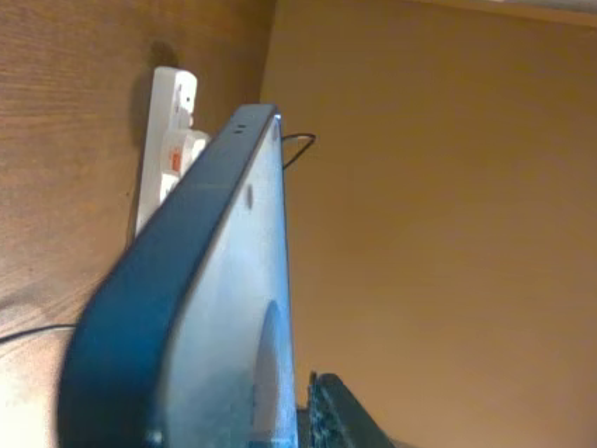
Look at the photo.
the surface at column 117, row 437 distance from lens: 4.7 cm
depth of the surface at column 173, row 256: 6.4 cm
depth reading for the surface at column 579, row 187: 74.7 cm
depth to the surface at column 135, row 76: 41.9 cm
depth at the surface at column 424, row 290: 83.7 cm
